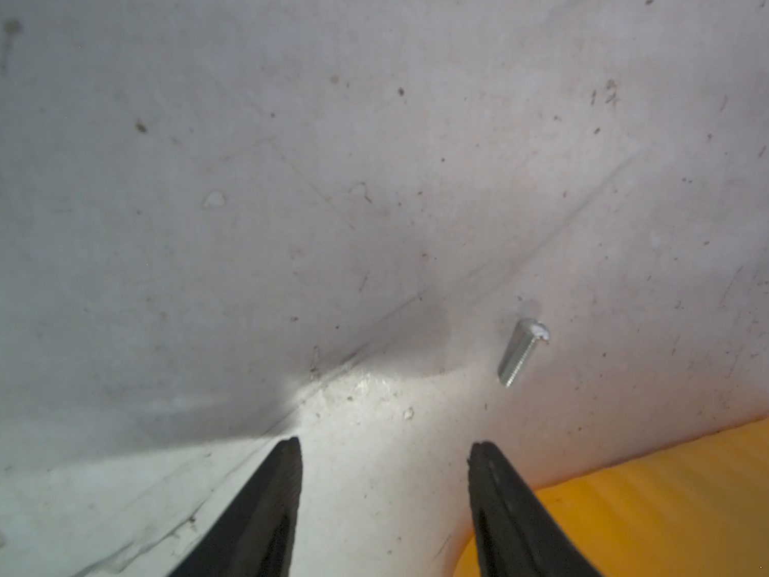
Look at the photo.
the 3d offset from hand to the screw at pixel [529, 330] in hand frame
(A) 4.5 cm right, then 2.1 cm up, then 2.8 cm forward
(B) 4.5 cm right, then 2.1 cm down, then 2.8 cm forward
(C) 4.5 cm left, then 2.1 cm down, then 2.8 cm forward
(D) 4.5 cm left, then 2.1 cm up, then 2.8 cm forward
=> (A)
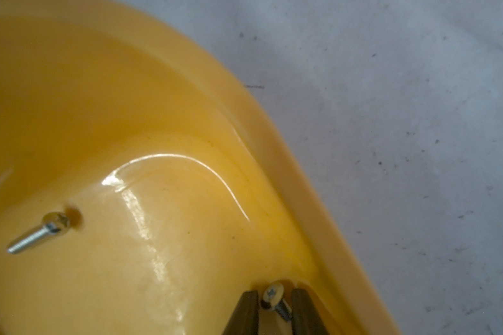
the 3d offset from hand to the screw at pixel [54, 226] in hand frame
(A) 9.0 cm left, then 3.3 cm up, then 0.8 cm forward
(B) 9.0 cm right, then 3.3 cm down, then 0.8 cm forward
(C) 9.0 cm right, then 3.3 cm up, then 0.8 cm forward
(D) 9.0 cm left, then 3.3 cm down, then 0.8 cm forward
=> (A)
